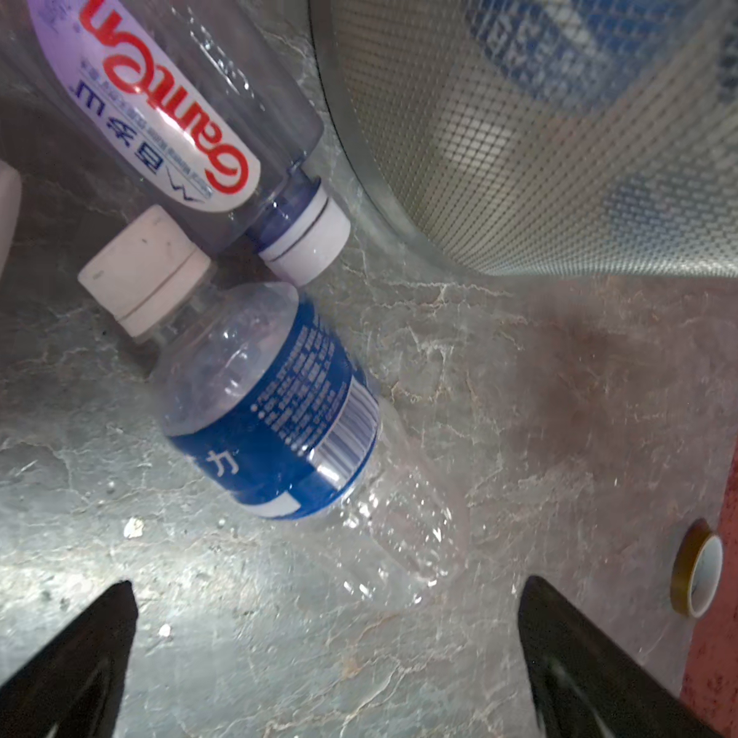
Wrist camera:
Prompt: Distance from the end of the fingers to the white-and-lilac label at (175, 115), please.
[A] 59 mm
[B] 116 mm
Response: B

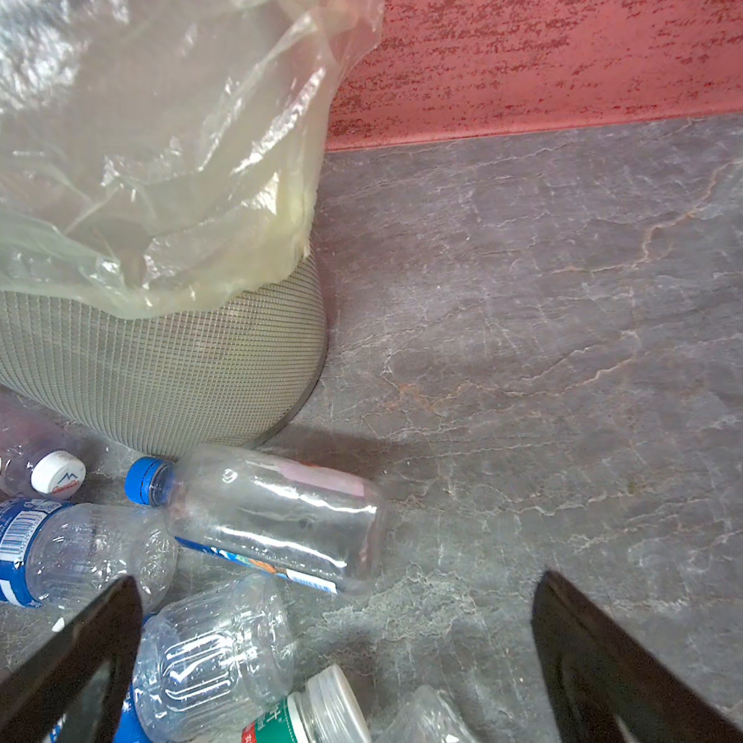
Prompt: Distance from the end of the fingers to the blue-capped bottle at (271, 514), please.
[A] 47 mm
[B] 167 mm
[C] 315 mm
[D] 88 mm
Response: B

